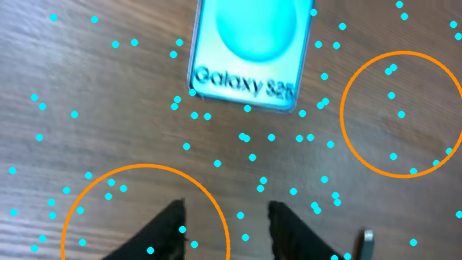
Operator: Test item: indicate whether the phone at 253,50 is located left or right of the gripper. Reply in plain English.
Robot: From the hand's current position, the phone at 253,50 is to the right.
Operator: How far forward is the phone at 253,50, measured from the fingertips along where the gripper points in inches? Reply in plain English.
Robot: The along-axis distance from the fingertips to the phone at 253,50 works out to 3.1in.
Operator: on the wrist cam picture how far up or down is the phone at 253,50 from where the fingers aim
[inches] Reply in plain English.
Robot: In the tool frame, the phone at 253,50's up/down displacement from the approach line is 2.1in up.
